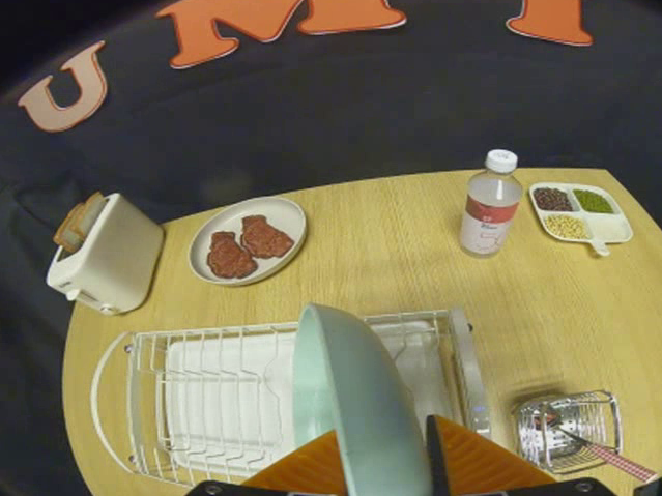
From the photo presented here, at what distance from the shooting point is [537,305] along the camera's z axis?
0.373 m

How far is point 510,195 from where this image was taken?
0.322 metres

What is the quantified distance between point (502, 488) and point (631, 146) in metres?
0.769

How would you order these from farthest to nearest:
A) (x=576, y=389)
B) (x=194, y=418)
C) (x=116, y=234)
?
(x=116, y=234) > (x=194, y=418) > (x=576, y=389)

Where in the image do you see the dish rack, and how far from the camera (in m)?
[205, 407], 0.377 m

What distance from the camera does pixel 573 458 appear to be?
221 millimetres

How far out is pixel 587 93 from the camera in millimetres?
418

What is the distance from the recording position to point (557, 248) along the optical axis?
16.32 inches

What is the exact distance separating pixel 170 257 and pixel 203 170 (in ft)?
0.662

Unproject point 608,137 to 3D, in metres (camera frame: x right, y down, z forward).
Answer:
(0.519, -0.292, 0.474)

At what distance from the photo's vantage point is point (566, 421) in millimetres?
256

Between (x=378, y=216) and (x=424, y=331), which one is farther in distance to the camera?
(x=378, y=216)

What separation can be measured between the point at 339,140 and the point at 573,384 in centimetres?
55.9

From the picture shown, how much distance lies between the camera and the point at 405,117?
0.526m

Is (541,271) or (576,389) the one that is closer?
(576,389)

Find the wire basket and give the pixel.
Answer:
(570, 428)

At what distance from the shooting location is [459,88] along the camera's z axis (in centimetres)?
46.8

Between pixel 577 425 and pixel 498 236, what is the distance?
279 millimetres

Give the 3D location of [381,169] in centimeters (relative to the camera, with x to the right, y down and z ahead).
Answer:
(8.8, -17.1, 61.5)
